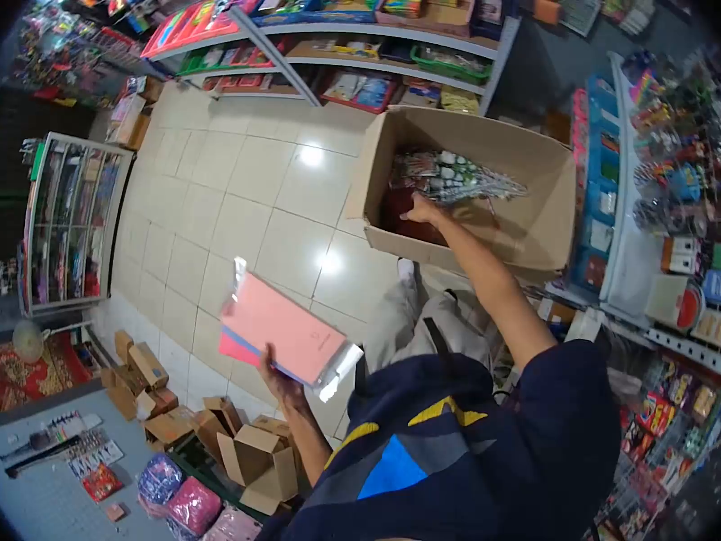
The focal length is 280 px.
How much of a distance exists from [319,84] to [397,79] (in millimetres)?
432

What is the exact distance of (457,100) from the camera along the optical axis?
104.6 centimetres

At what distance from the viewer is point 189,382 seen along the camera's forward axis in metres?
1.647

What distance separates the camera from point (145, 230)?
1757mm

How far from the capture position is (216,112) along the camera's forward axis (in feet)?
5.039

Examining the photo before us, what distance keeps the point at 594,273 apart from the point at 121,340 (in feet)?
10.221

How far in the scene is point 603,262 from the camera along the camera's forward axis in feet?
1.999

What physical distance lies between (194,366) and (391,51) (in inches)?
82.76

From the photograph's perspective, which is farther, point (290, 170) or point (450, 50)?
point (290, 170)

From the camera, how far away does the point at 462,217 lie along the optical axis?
871mm

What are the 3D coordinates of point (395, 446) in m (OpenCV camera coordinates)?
(0.042, 0.212, 0.286)

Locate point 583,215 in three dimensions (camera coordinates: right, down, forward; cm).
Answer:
(70.6, -17.9, 65.9)

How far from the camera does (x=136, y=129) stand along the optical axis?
5.330 ft

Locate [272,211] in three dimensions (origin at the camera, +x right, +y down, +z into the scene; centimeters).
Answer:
(-50.9, -34.2, 153.3)

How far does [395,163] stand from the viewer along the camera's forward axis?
0.807m

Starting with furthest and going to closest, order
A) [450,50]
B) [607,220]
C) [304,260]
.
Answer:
[304,260] → [450,50] → [607,220]

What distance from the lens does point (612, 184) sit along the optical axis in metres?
0.595

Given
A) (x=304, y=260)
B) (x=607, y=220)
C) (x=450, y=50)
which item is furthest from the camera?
(x=304, y=260)

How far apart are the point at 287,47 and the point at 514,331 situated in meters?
1.327

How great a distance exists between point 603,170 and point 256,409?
7.000ft

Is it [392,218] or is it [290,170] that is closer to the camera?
[392,218]

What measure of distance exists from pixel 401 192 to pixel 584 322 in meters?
0.669
